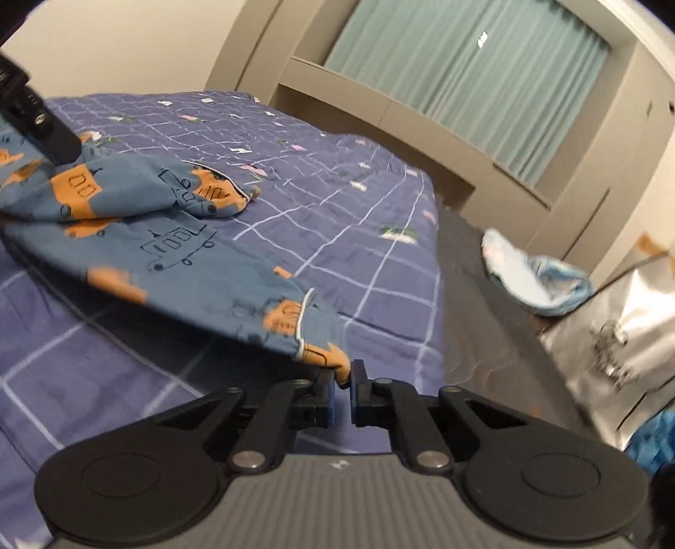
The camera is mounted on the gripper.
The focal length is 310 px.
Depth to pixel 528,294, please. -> 77.2 centimeters.
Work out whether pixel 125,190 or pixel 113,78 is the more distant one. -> Pixel 113,78.
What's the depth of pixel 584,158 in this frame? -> 136.9 centimeters.
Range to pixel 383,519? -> 4.1 centimeters.
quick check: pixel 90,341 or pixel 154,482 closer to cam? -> Pixel 154,482.
